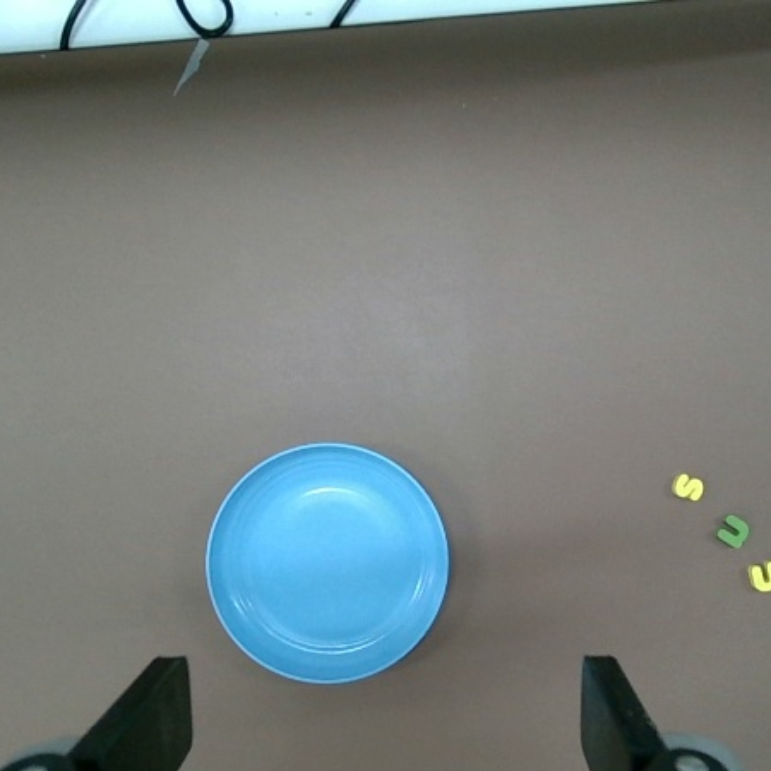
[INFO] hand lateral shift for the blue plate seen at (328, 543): left 8 cm
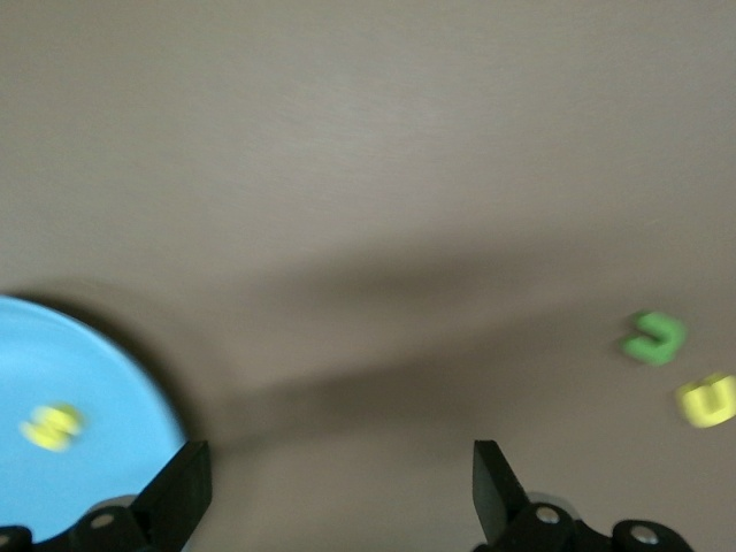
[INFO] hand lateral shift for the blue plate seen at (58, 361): left 16 cm
